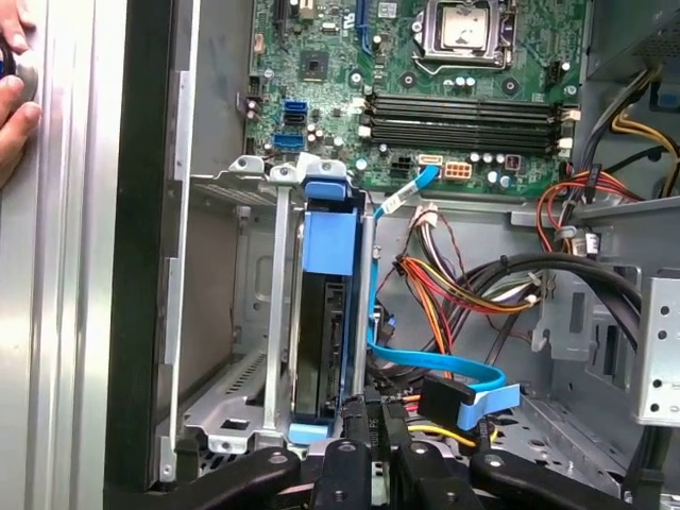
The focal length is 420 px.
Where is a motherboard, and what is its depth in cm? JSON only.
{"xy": [390, 87], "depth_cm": 31.8}
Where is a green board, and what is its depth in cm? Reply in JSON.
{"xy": [550, 26], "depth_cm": 31.1}
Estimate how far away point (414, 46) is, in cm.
31.6
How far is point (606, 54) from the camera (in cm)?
29.6
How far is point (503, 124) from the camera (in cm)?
31.0
